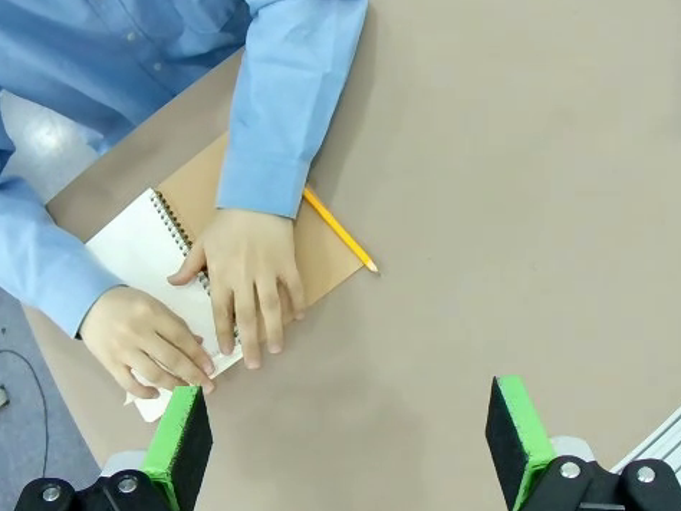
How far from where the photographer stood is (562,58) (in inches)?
19.56

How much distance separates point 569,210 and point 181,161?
1.344 ft

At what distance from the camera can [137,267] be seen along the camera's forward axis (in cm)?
53.3

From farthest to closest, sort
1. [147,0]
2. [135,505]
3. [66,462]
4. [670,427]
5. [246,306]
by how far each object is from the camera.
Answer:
[66,462]
[670,427]
[147,0]
[246,306]
[135,505]

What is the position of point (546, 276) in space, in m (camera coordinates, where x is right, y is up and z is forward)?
(0.195, -0.021, 0.467)

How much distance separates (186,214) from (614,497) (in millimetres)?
508

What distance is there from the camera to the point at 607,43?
49.0cm

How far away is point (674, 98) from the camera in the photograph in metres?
0.468

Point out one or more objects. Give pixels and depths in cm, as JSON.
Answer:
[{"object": "pencil", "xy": [339, 233], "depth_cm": 49.8}, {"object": "open notebook", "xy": [200, 175], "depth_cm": 53.9}]

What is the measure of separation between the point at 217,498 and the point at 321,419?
141 millimetres

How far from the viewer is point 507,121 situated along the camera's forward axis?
49.7 cm

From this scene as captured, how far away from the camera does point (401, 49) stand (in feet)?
1.733

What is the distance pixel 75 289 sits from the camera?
0.460 meters

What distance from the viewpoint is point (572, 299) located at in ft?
1.507

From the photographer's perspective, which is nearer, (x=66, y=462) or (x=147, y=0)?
(x=147, y=0)

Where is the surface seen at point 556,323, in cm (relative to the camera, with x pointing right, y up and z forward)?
(20.3, -6.5, 45.9)

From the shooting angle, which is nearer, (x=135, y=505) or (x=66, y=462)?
(x=135, y=505)

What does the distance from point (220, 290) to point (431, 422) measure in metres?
0.230
